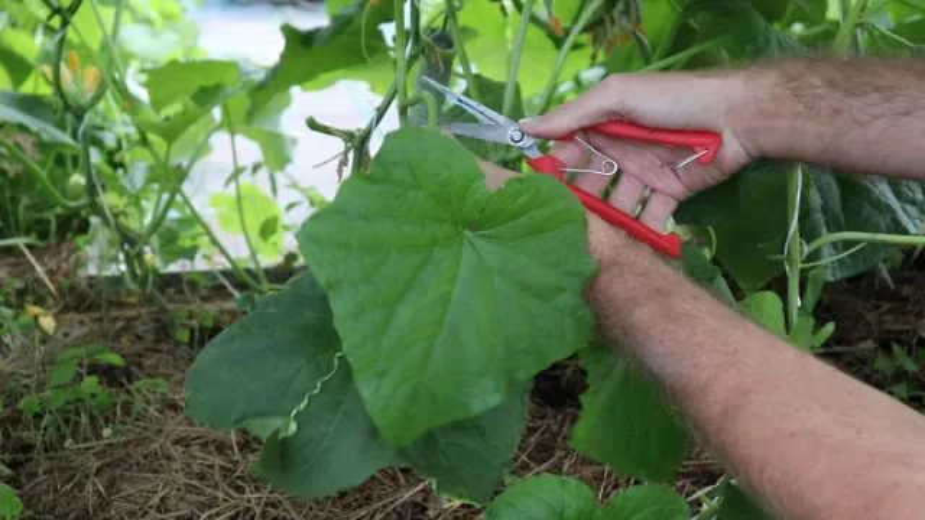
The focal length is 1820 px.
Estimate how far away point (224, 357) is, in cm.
106.9
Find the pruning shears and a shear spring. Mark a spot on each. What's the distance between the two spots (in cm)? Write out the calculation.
Pruning shears: pixel (610, 166), depth ≈ 110.0 cm
Shear spring: pixel (604, 165), depth ≈ 110.3 cm
Difference across the image ≈ 0.3 cm
Depth difference = 110.3 − 110.0 = 0.3 cm
Straight-line distance = √(difference across the image² + depth difference²) = √(0.3² + 0.3²) = 0.4 cm
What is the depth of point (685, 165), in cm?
112.2
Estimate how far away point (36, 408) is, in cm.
132.2
